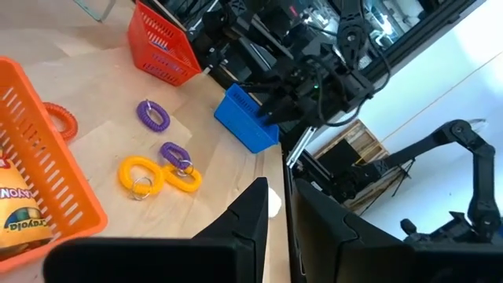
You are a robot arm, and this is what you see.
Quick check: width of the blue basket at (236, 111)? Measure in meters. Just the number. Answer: 0.084
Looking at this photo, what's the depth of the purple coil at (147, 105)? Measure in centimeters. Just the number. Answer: 40.0
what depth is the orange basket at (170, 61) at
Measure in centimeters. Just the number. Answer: 49.1
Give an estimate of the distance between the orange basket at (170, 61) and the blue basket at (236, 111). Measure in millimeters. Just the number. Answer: 182
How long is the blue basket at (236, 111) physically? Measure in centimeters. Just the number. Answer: 16.1
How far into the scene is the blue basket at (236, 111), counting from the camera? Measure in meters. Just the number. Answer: 0.598
